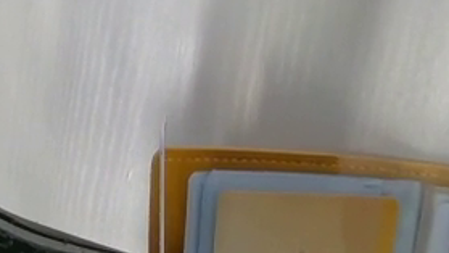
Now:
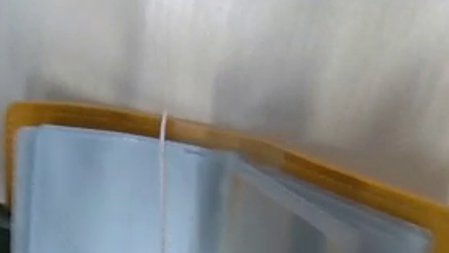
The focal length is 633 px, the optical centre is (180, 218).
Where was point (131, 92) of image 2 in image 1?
[323, 142]
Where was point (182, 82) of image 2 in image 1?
[381, 129]
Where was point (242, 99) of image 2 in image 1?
out of view
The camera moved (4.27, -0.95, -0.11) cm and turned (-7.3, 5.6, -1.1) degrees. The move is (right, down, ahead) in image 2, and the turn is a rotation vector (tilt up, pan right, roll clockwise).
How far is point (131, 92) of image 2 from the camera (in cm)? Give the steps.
Same point in image 1: (323, 142)
Lens distortion: small
Without the rotation = (323, 142) rotated by (7.3, -5.6, 1.1) degrees = (264, 63)
Disparity in x = 264 - 131 = 133 px
Pixels from centre = 264 - 180 = 84 px
Depth = (focal length * move right - pixels from centre * move ahead) / disparity = (633 * 4.27 - 84 * (-0.11)) / 133 = (2702.91 - (-9.24)) / 133 = 2712.15 / 133 = 20.4 cm
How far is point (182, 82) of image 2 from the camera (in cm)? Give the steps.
Same point in image 1: (381, 129)
Lens distortion: small
Without the rotation = (381, 129) rotated by (7.3, -5.6, 1.1) degrees = (321, 52)
Disparity in x = 321 - 182 = 139 px
Pixels from centre = 321 - 180 = 141 px
Depth = (focal length * move right - pixels from centre * move ahead) / disparity = (633 * 4.27 - 141 * (-0.11)) / 139 = (2702.91 - (-15.51)) / 139 = 2718.42 / 139 = 19.6 cm
